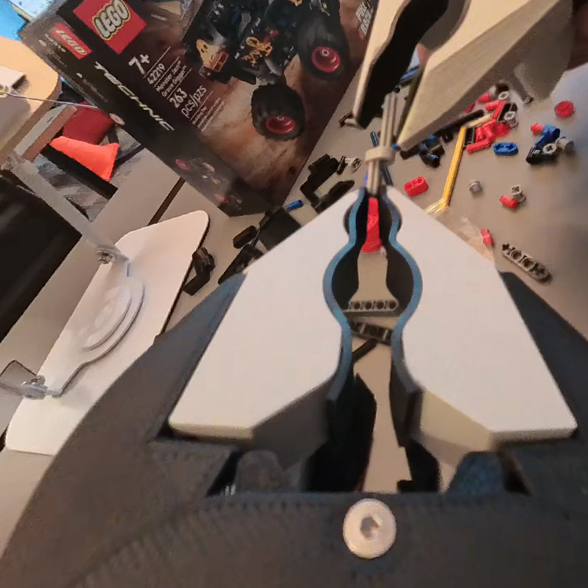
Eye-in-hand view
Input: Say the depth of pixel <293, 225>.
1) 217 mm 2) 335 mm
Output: 2)
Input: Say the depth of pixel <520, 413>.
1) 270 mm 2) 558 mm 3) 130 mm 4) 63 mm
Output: 4)
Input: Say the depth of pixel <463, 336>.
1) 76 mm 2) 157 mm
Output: 1)
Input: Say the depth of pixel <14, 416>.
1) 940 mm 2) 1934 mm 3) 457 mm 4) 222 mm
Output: 3)
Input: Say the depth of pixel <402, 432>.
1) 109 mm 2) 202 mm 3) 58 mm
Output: 2)
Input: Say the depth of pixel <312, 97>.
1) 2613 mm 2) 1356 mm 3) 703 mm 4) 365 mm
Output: 4)
